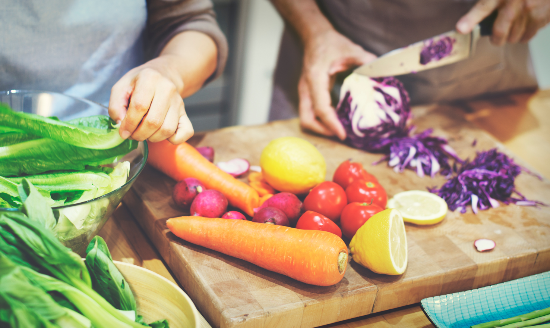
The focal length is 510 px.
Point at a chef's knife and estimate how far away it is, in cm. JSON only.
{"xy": [419, 60], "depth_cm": 71.3}
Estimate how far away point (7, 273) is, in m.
0.339
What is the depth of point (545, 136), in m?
0.827
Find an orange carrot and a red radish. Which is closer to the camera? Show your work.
Orange carrot: at (270, 246), depth: about 48.4 cm
Red radish: at (285, 206), depth: about 53.3 cm
Depths: 48.4 < 53.3
Closer: orange carrot
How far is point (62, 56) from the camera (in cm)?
59.1
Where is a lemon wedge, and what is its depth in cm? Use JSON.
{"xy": [382, 243], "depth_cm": 47.0}
